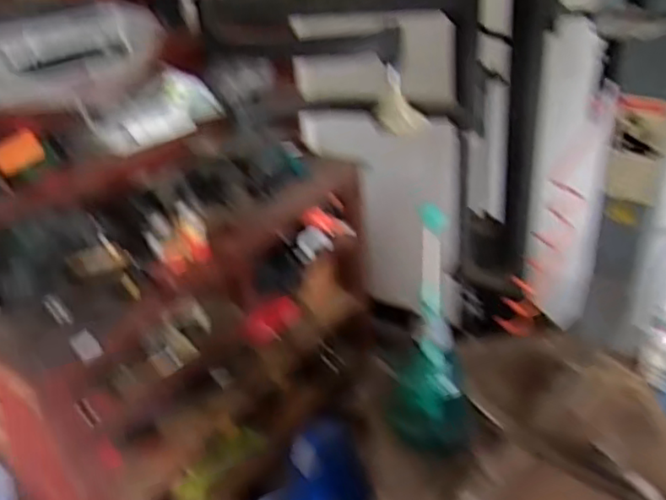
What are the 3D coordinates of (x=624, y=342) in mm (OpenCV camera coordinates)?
(660, 209, 1398)

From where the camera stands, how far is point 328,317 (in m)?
1.888

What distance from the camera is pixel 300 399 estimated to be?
6.062 feet

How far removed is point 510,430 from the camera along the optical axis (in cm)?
102.7

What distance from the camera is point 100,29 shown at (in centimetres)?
120.6

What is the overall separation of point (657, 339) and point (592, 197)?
350 mm

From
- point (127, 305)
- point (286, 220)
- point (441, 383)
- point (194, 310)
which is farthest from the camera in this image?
point (286, 220)

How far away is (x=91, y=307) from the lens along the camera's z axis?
4.134 ft

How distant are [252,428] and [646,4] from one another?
1412 mm

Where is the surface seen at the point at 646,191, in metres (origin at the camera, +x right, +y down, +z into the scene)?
(0.627, -0.117, 1.226)

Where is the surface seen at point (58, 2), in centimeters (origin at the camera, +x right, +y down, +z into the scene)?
(-51.8, -47.0, 121.4)

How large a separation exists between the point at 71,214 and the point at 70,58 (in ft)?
1.038

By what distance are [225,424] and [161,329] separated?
502 millimetres

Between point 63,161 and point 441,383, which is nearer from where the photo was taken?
point 441,383

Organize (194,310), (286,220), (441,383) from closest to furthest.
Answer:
(441,383) → (194,310) → (286,220)

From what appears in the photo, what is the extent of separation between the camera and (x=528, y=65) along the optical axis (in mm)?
1365

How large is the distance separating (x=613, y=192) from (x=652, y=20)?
372 millimetres

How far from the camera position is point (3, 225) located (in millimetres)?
1269

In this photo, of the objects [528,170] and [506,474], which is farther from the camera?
[528,170]

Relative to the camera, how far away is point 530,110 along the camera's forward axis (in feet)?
4.645

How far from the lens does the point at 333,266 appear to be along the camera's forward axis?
1853mm

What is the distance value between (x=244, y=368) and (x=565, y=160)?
1023 mm

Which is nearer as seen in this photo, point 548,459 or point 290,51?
point 548,459
